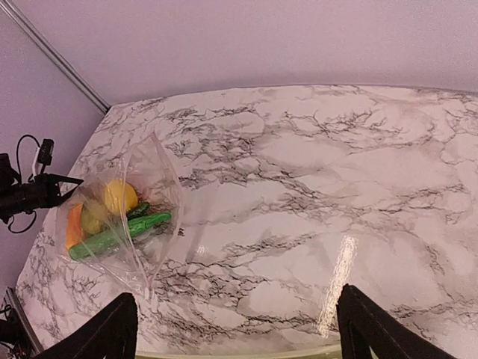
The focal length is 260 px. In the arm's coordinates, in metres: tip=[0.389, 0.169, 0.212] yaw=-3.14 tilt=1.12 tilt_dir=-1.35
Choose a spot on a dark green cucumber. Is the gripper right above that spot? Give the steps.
Dark green cucumber: pixel (98, 243)
Spot straight below the gripper: (308, 322)
Offset right in the image ~ -0.345 m
Offset up in the image ~ 0.133 m
Image right, in the arm's axes = (cos(yaw), sin(yaw)) = (cos(-3.14), sin(-3.14)) = (-1.000, -0.002)
Image up, in the arm's axes = (-sin(yaw), cos(yaw)) = (0.002, -1.000)
Move = offset right * image right + offset up * image up = -0.345 * (-1.000, -0.002) + 0.133 * (0.002, -1.000) = (0.345, -0.132) m
Target = tip + move = (0.389, 0.169) + (0.345, -0.132) = (0.734, 0.037) m
Distance to move = sqrt(0.345**2 + (-0.132)**2) = 0.369 m
Lined up (within 0.02 m)? 0.369 >= 0.02, so no
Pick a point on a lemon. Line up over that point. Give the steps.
Lemon: pixel (113, 191)
Spot straight below the gripper: (308, 322)
Offset right in the image ~ -0.303 m
Offset up in the image ~ 0.220 m
Image right, in the arm's axes = (cos(yaw), sin(yaw)) = (cos(-3.14), sin(-3.14)) = (-1.000, -0.002)
Image up, in the arm's axes = (-sin(yaw), cos(yaw)) = (0.002, -1.000)
Move = offset right * image right + offset up * image up = -0.303 * (-1.000, -0.002) + 0.220 * (0.002, -1.000) = (0.303, -0.219) m
Target = tip + move = (0.389, 0.169) + (0.303, -0.219) = (0.692, -0.050) m
Distance to move = sqrt(0.303**2 + (-0.219)**2) = 0.374 m
Lined up already (within 0.02 m)? 0.374 >= 0.02, so no
